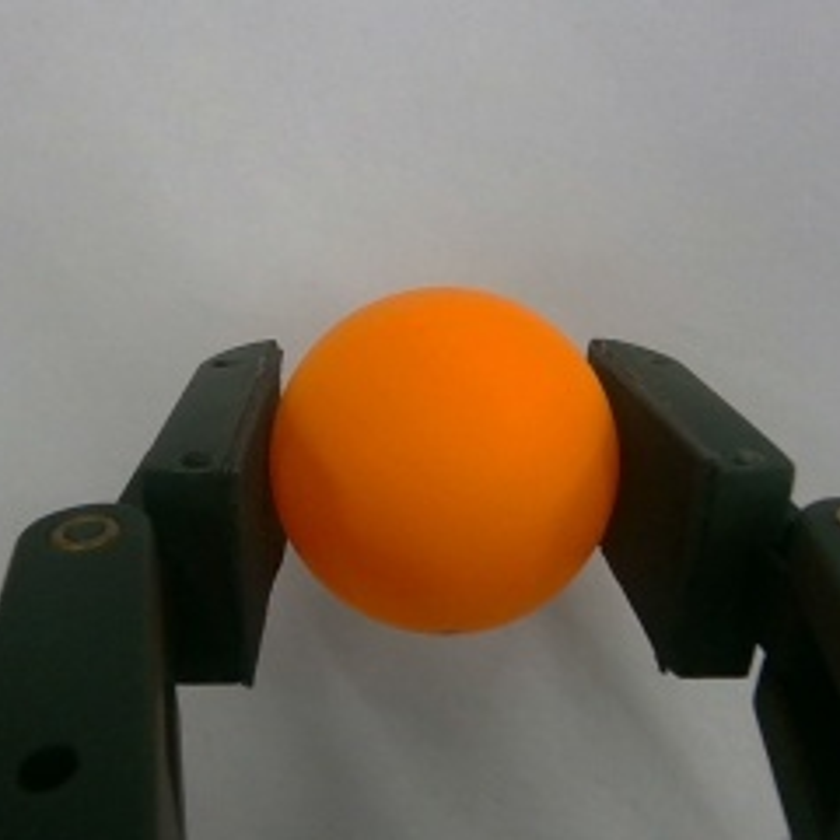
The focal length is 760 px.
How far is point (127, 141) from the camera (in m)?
0.14
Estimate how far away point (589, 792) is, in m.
0.13
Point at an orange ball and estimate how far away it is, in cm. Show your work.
Location: (446, 446)
Endpoints: (290, 383), (600, 538)
Apparent size = sqrt((600 - 290)**2 + (538 - 383)**2) = 347 px
Physical size ~ 4.2 cm
Distance = focal length * physical size / apparent size = 760 * 4.2 / 347 = 9.2 cm
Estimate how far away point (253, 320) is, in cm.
13.7
